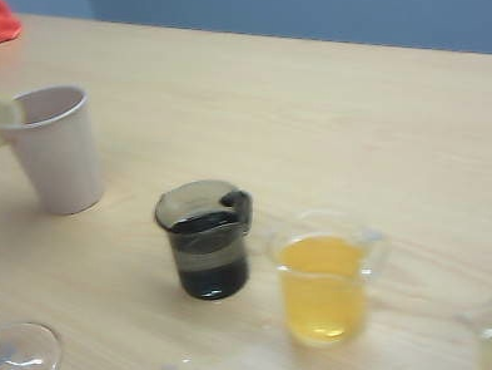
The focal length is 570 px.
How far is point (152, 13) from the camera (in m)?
2.40
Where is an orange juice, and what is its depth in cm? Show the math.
Pixel: (322, 285)
Edge pixels: (321, 235), (321, 344)
Apparent size = 344 - 235 = 109 px
Actual size ≈ 6.4 cm
Depth = focal length · actual size / apparent size = 570 · 6.4 / 109 = 33.5 cm
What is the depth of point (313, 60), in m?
0.70
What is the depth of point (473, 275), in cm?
37.0
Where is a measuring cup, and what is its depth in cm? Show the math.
Pixel: (327, 253)
Edge pixels: (274, 262), (364, 292)
Apparent size = √((364 - 274)² + (292 - 262)²) = 95 px
Actual size ≈ 5.4 cm
Depth = focal length · actual size / apparent size = 570 · 5.4 / 95 = 32.4 cm
